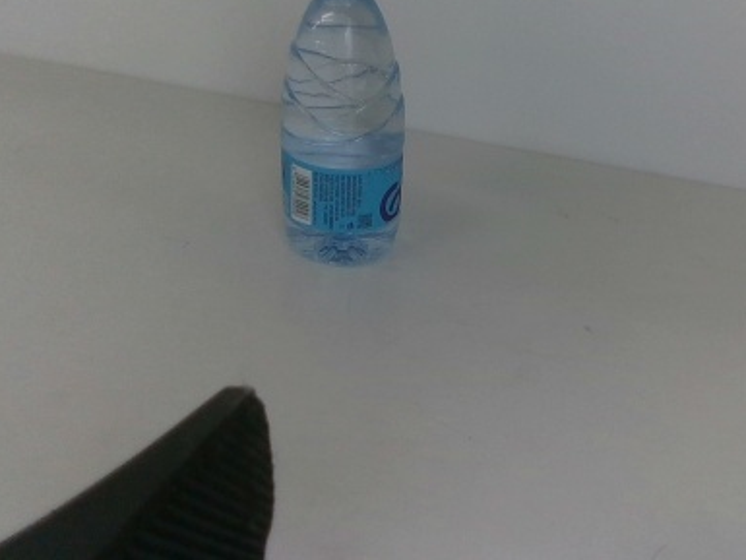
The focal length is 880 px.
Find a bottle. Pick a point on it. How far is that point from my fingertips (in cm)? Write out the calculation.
Where the fingertips would meet: at (540, 444), depth ≈ 11.9 cm
Bottle: at (341, 130), depth ≈ 44.3 cm
Forward = object depth - fingertip depth = 44.3 - 11.9 = 32.4 cm
Right of the fingertips ≈ -8.2 cm
Down from the fingertips ≈ -7.2 cm
Distance = √(forward² + right² + down²) = √(32.4² + (-8.2)² + (-7.2)²) = 34.2 cm
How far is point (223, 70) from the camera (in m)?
0.69
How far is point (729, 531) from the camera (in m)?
0.34
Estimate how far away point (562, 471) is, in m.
0.36
